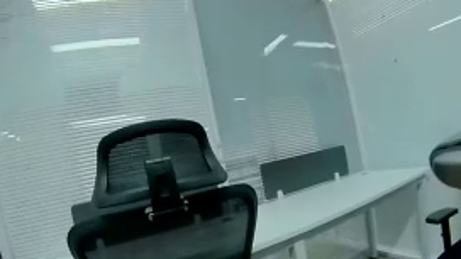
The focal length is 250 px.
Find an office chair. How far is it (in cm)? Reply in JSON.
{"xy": [168, 224], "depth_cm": 62.0}
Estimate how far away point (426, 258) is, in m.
1.61
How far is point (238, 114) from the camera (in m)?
1.68
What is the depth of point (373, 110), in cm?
194.7
